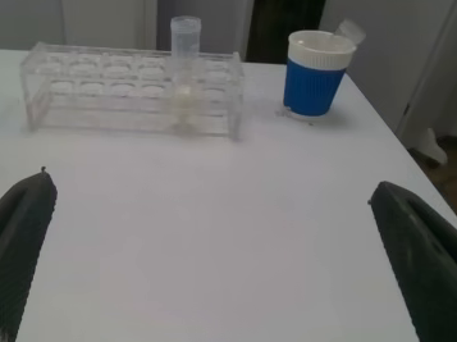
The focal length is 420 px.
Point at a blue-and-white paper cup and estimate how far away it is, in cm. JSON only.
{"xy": [319, 53], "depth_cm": 45.9}
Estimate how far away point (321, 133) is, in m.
0.495
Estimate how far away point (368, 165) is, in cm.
44.9
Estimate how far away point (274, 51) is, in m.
2.495
